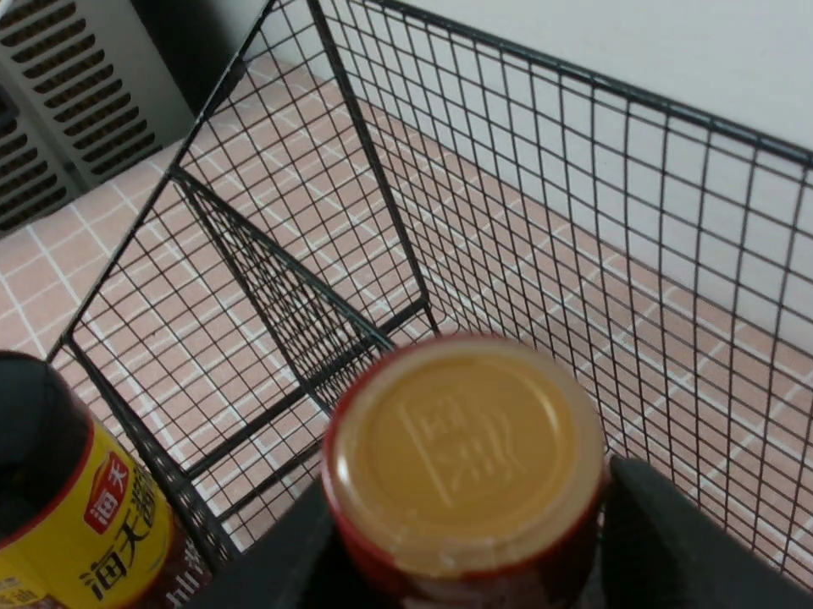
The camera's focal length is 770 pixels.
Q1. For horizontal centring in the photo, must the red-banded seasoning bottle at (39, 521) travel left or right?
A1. right

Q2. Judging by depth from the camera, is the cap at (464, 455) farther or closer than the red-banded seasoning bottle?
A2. closer

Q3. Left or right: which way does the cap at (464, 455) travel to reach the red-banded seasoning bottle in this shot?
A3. left

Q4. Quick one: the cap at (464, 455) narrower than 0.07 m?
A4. Yes

